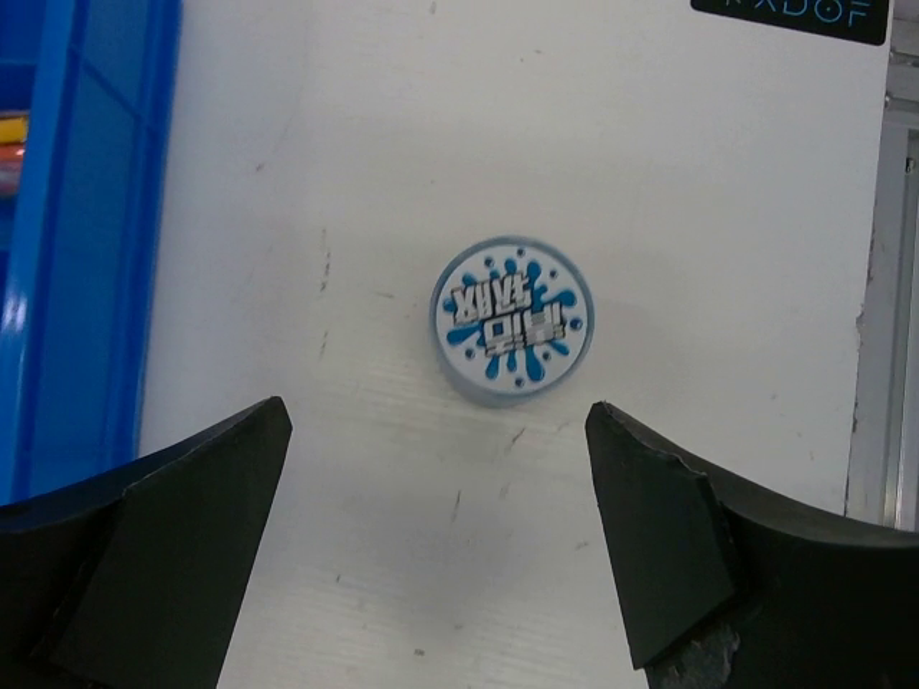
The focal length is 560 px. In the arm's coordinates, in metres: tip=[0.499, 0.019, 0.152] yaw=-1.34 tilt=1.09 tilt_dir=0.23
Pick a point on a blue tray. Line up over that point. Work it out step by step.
Blue tray: at (84, 63)
Where the gripper would land: (445, 439)
Gap right in the image ≈ -0.145 m
Gap up in the image ≈ 0.144 m
Image right, in the arm's axes = (cos(yaw), sin(yaw)) = (cos(-1.34), sin(-1.34)) = (0.229, -0.973)
Image up, in the arm's axes = (-sin(yaw), cos(yaw)) = (0.973, 0.229)
Move = gap right × image right + gap up × image up = -0.145 × (0.229, -0.973) + 0.144 × (0.973, 0.229) = (0.107, 0.174) m
Goal = tip + move = (0.499, 0.019) + (0.107, 0.174) = (0.606, 0.193) m
Length of the move = √(0.107² + 0.174²) = 0.204 m
Lined up before moving (within 0.02 m)? 0.204 ≥ 0.02, so no
